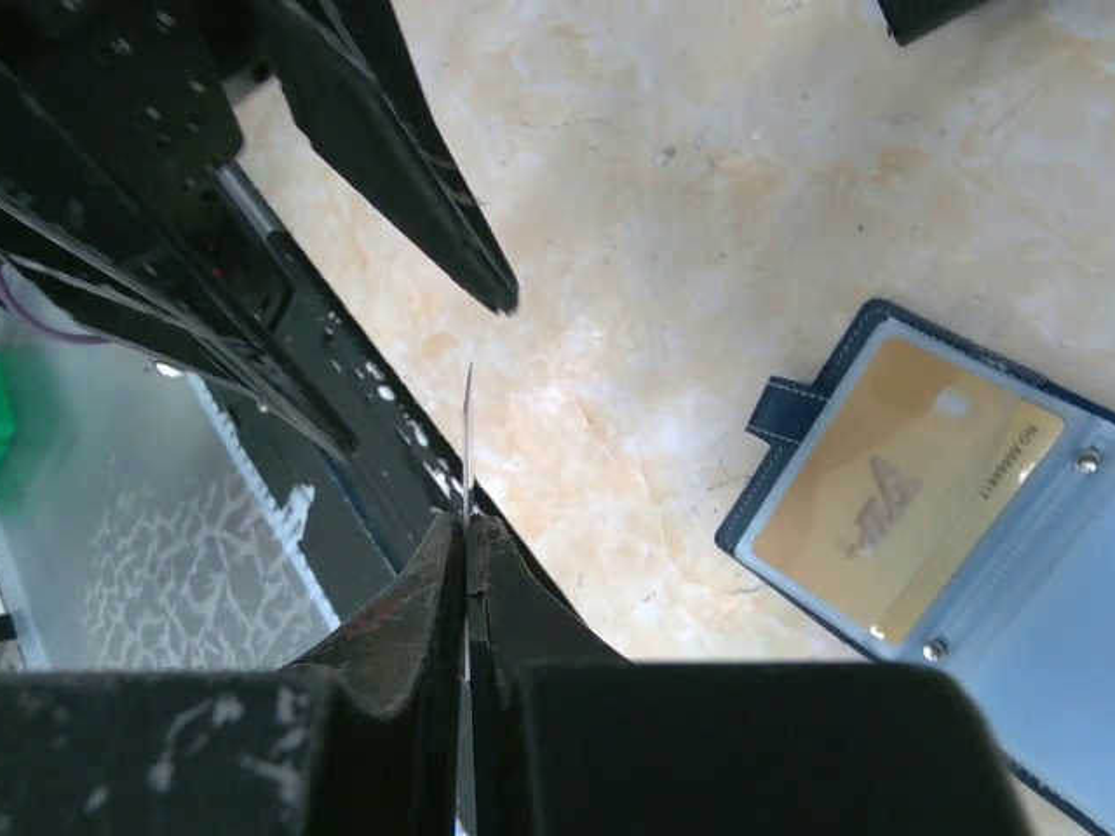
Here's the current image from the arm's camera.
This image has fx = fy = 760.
The real-world length of the orange-yellow credit card comes to approximately 85 millimeters.
The card holder seen at (1068, 573) appears at a camera distance of 211 millimeters.
By my estimate, the orange-yellow credit card is 230 millimeters from the camera.
As the crow flies, the card holder seen at (1068, 573) to the orange-yellow credit card seen at (929, 451) is 48 millimeters.
